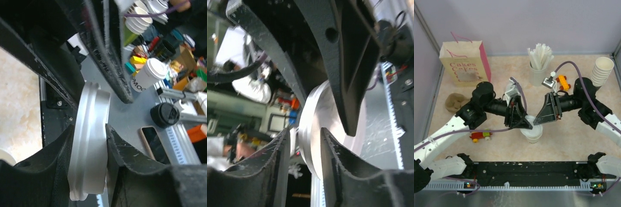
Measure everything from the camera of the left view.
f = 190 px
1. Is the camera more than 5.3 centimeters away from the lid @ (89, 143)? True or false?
true
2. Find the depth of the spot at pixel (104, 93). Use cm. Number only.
13.0
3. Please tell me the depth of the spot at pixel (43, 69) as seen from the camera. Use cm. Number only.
11.9
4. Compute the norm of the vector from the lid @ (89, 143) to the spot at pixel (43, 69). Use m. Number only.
0.055
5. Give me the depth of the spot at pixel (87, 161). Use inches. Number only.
4.2
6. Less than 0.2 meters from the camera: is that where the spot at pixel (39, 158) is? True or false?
true
